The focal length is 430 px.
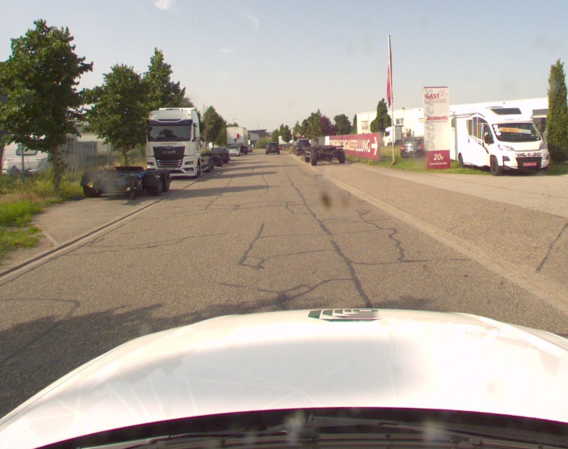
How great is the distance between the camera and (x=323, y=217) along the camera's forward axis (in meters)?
9.45

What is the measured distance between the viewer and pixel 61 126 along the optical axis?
15073mm

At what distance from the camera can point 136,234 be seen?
8.96 meters

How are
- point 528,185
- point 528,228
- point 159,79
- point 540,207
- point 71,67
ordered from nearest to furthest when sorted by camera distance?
point 528,228 → point 540,207 → point 528,185 → point 71,67 → point 159,79

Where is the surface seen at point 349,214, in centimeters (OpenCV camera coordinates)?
(151, -23, 959)

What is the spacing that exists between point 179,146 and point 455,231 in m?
18.0

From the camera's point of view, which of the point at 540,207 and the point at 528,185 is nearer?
the point at 540,207

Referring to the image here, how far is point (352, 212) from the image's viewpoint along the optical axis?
9.99 m

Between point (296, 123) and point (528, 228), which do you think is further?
point (296, 123)

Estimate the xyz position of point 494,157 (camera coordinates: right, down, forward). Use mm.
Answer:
(8406, -2582, 16025)

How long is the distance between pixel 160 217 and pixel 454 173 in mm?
12121

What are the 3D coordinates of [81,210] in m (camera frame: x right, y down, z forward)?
(-5.54, -0.48, 12.85)

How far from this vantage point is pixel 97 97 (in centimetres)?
2174

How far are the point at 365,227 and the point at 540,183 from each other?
7780 mm

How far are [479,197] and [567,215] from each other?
3.13 metres

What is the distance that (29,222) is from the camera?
10940mm

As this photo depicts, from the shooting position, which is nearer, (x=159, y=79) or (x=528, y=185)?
(x=528, y=185)

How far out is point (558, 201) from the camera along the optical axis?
9004mm

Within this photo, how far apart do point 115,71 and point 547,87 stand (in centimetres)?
2127

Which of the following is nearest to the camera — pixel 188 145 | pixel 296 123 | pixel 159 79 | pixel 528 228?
pixel 528 228

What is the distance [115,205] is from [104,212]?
52.4 inches

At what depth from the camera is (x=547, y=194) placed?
32.7 feet

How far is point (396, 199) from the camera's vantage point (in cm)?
1134
